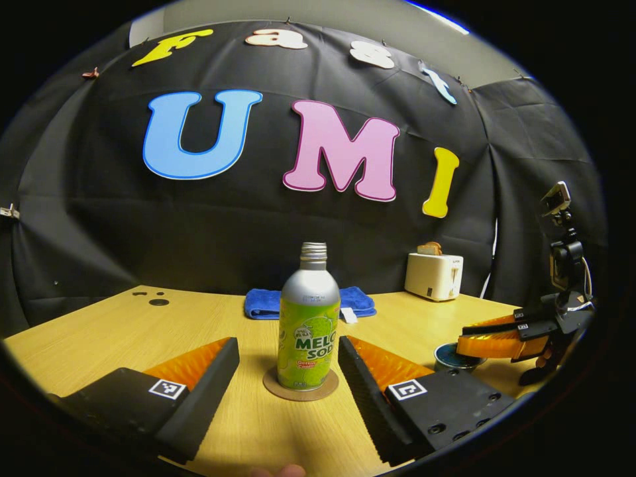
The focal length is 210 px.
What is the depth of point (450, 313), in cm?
40.7
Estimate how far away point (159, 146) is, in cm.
44.2
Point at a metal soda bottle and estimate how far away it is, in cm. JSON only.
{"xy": [308, 321], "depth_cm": 18.3}
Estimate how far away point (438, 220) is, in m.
0.617
